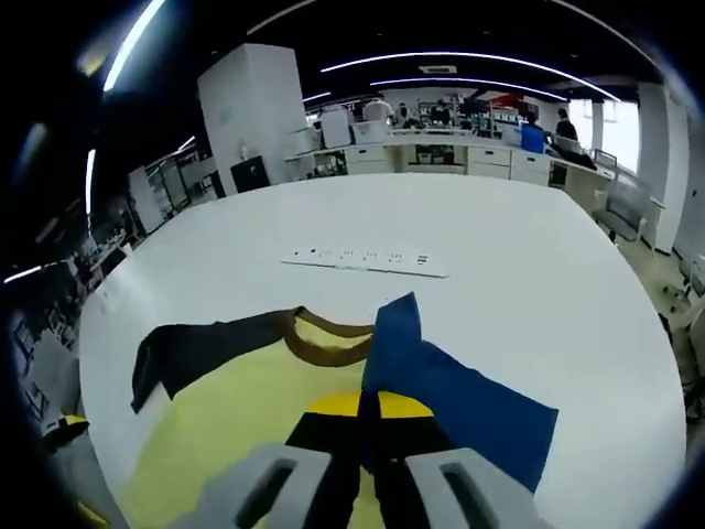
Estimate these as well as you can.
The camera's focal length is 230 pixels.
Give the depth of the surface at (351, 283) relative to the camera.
~33.5 cm
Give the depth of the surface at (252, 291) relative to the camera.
~36.0 cm
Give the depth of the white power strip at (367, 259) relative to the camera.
~37.3 cm
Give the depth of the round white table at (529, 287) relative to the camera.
~27.0 cm
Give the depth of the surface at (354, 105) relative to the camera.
~396.1 cm
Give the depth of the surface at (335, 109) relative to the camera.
~176.3 cm
